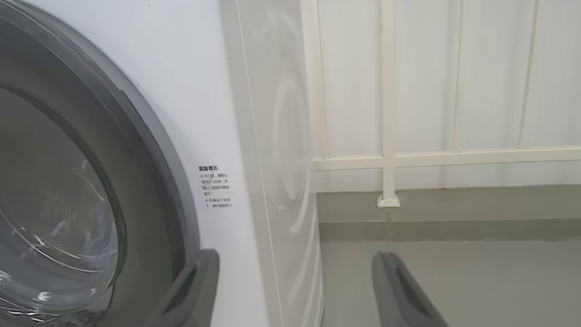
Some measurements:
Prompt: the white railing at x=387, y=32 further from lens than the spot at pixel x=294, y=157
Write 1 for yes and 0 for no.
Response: 1

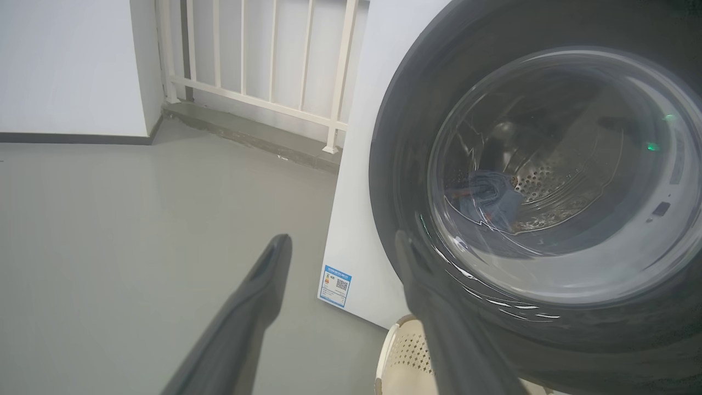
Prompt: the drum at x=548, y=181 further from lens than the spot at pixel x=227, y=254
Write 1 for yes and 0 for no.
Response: 0

